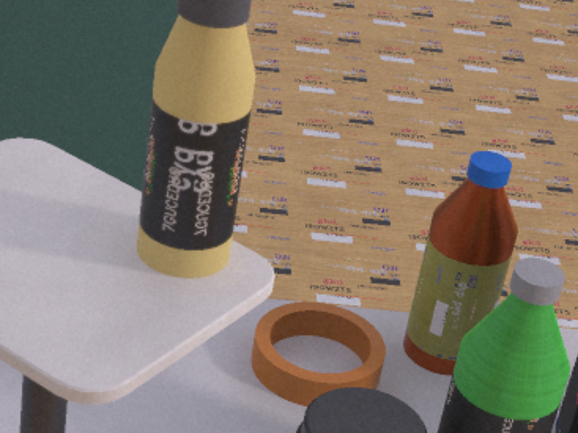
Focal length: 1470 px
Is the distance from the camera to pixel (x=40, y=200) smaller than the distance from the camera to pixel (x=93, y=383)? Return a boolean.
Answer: False
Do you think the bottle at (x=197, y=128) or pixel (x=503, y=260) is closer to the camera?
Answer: The bottle at (x=197, y=128)
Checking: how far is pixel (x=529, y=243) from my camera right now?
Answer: Roughly 115.7 inches
